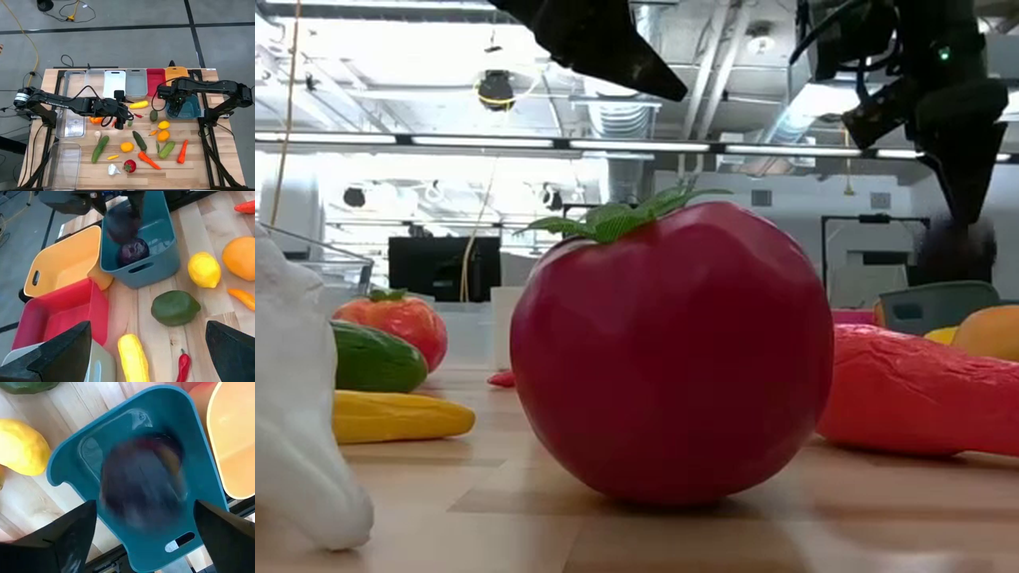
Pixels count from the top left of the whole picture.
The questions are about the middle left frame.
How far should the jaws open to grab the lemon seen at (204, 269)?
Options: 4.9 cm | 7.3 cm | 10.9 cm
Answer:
4.9 cm
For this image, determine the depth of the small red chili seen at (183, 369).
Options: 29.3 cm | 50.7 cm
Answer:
29.3 cm
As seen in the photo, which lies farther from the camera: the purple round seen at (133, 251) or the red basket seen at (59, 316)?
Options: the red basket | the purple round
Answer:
the red basket
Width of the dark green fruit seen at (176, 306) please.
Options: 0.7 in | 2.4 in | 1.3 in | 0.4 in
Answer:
2.4 in
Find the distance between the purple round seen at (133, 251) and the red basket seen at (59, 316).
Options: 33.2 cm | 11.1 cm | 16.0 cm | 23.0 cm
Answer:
23.0 cm
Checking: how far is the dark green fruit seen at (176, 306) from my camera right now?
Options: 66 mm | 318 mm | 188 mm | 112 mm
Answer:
318 mm
